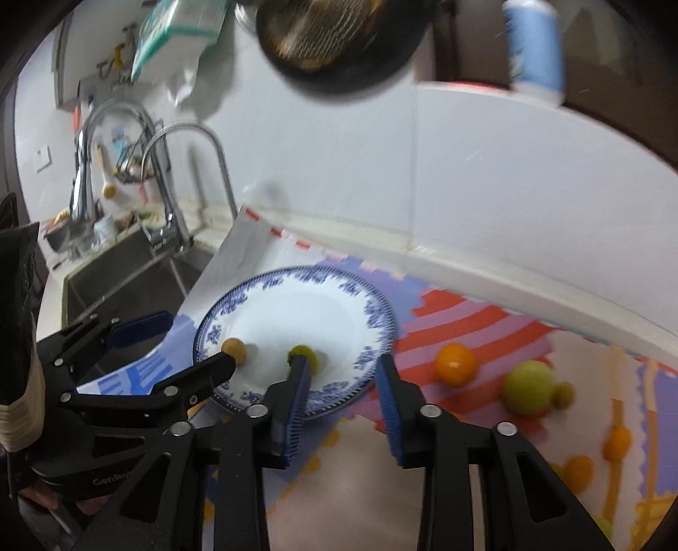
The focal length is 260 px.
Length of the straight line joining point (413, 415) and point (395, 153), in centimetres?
27.3
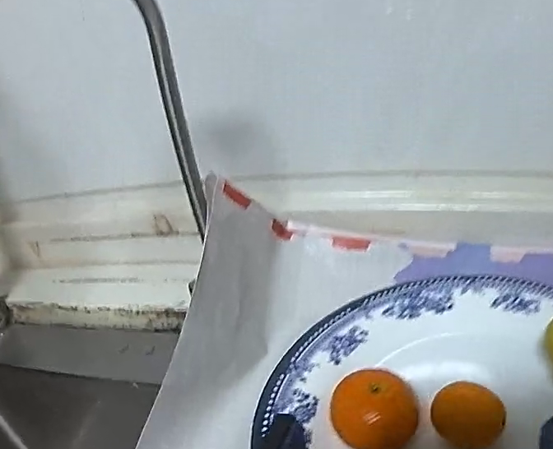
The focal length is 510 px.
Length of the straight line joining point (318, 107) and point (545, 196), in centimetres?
16.4
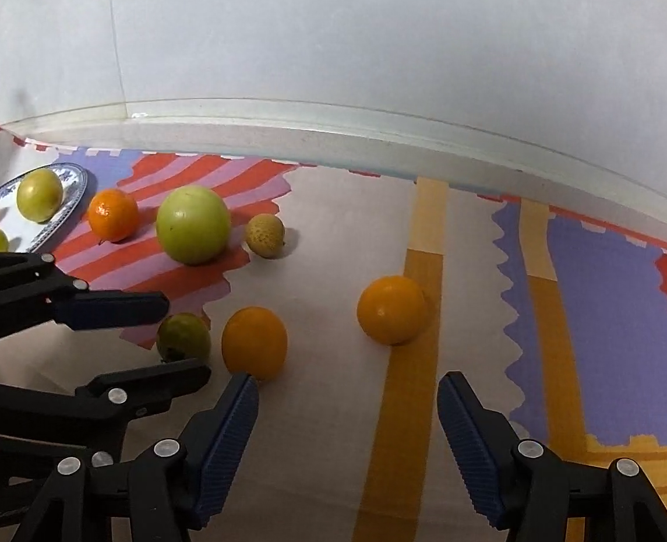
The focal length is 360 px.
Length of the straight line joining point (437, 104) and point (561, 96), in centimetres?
10.1
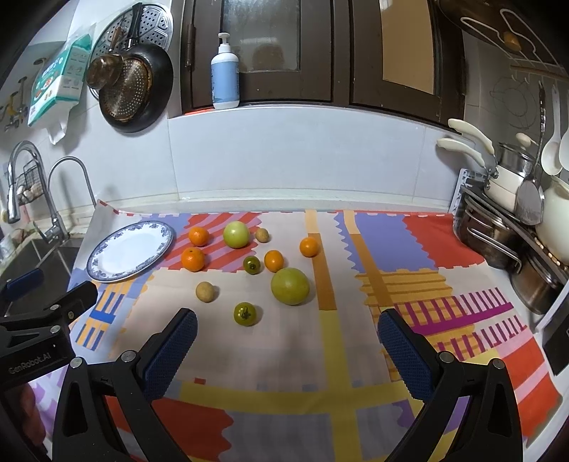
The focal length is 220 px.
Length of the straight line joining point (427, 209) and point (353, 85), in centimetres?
36.2
